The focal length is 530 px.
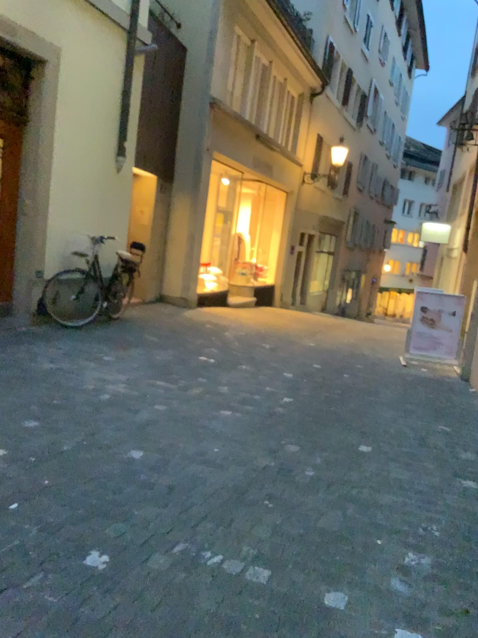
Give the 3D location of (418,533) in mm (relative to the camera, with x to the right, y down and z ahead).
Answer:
(862, 1058, 2559)

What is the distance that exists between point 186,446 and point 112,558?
48.3 inches

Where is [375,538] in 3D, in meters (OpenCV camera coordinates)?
(0.64, 1.04, 2.47)

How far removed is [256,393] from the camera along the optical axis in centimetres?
465

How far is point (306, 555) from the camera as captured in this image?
2.28m

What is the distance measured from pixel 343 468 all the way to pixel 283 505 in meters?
0.69

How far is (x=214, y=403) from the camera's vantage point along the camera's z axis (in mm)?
4246

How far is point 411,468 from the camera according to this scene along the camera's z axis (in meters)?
3.36

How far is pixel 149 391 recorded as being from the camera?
4363mm

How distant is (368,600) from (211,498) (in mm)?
923

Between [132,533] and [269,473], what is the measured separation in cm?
98

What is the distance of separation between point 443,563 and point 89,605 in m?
1.49

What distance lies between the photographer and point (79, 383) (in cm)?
427

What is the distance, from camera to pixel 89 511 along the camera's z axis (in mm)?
2467

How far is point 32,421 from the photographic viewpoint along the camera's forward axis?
11.2 feet

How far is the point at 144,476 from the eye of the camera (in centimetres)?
287

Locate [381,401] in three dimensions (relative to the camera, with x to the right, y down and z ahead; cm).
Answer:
(130, 81, 488)
